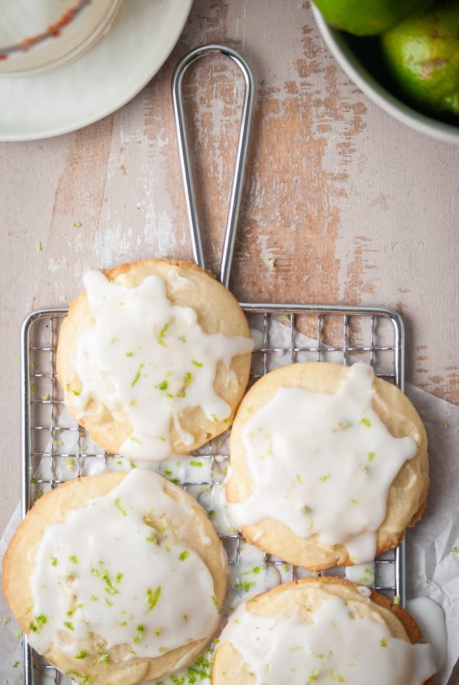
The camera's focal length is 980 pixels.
- What is the Euclidean distance between the spot at pixel (97,310) and the chrome handle at (237,164)?
(A) 76 mm (B) 44 mm
- A
- Need depth of the chrome handle at (237,164) from the camera.
(A) 171 mm (B) 365 mm
- B
- How long would a straight line from the round sugar cookie at (326,465) to the spot at pixel (273,40) be?
(A) 161 mm (B) 78 mm
- A
- Depth estimate for the round sugar cookie at (326,465), please.
(A) 180 mm (B) 343 mm
- B
- quick q: the spot at pixel (117,394) under 200 mm from the cam?
(A) Yes (B) No
- B
- What's the 3D distance the spot at pixel (117,394) to the spot at pixel (152,547)?
(A) 121 mm (B) 56 mm
- B
- Where along the depth axis is the spot at pixel (273,40), counting from the camera?
(A) 617 mm (B) 370 mm
- B
